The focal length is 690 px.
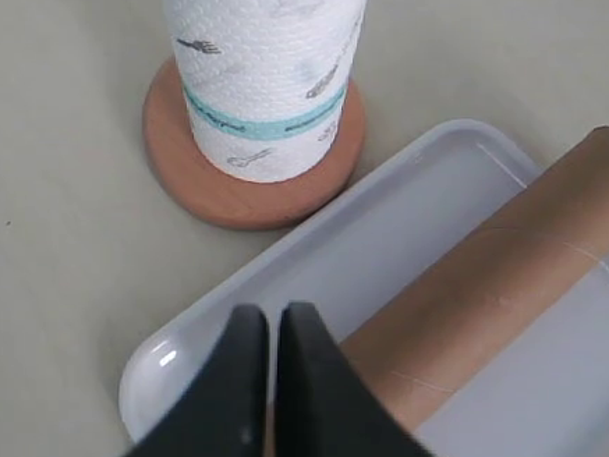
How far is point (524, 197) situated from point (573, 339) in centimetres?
8.2

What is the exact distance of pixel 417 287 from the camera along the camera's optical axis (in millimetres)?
330

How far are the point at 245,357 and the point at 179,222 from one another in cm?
28.0

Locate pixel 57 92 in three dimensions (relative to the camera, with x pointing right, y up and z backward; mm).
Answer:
(-143, 79, -389)

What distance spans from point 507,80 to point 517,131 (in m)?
0.035

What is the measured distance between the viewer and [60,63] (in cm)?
39.5

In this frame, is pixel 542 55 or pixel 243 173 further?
pixel 542 55

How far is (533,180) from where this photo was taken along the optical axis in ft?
1.269

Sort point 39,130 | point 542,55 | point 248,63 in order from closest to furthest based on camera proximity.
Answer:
point 248,63
point 39,130
point 542,55

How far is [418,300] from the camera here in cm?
32.3

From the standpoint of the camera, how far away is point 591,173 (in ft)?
1.112

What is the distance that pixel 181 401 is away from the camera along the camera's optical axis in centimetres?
8.6

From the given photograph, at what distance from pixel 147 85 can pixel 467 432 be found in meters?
0.254

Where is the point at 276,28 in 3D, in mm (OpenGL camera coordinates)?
(-9, 65, -217)

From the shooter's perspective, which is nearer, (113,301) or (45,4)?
(113,301)

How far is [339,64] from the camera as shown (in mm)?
262

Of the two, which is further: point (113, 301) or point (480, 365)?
point (113, 301)

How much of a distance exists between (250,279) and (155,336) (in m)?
0.055

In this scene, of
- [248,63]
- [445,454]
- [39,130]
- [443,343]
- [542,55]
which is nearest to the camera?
[248,63]

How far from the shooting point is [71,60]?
0.396 m

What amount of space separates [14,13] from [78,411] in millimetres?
238

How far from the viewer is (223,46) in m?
0.231

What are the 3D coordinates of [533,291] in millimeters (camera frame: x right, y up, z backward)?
(105, -29, -324)
